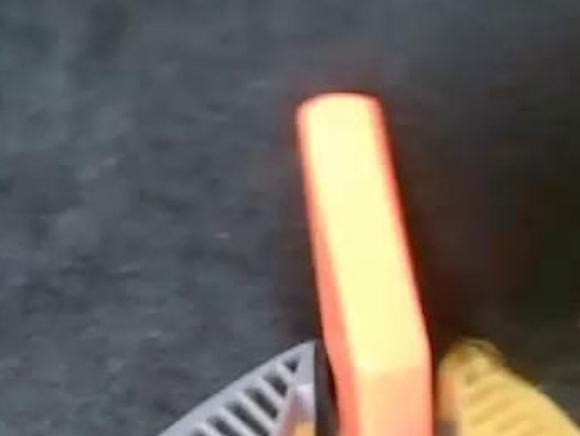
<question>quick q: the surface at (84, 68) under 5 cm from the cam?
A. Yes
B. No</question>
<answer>B</answer>
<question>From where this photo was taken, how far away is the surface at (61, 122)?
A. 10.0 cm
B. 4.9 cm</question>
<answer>A</answer>
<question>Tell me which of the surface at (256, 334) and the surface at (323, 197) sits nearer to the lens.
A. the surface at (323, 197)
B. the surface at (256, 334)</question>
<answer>A</answer>
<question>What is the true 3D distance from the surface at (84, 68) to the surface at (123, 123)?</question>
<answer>0.8 cm.</answer>
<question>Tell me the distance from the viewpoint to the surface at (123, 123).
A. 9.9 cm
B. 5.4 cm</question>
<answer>A</answer>
